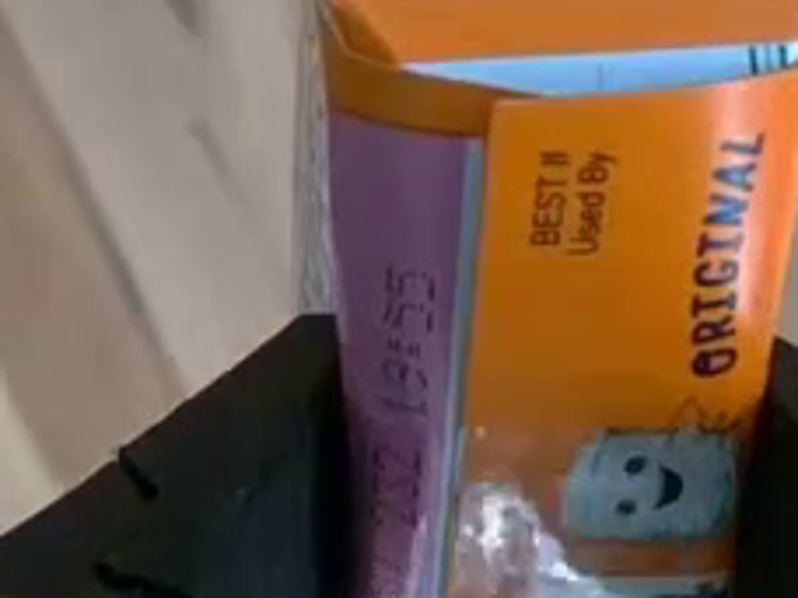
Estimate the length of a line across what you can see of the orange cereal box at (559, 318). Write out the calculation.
Physical size ≈ 3.3 cm
Opposite edges: (337, 318), (778, 318)
Size in the image = 778 - 337 = 441 px
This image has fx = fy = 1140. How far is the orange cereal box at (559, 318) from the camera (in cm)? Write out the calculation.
Distance = focal length * physical size / size in the image = 1140 * 3.3 / 441 = 8.5 cm
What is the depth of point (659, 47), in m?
0.08
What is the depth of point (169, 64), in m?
0.27
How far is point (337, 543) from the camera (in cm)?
9.5
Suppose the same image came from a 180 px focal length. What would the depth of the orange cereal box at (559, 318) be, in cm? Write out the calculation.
Distance = focal length * physical size / size in the image = 180 * 3.3 / 441 = 1.3 cm
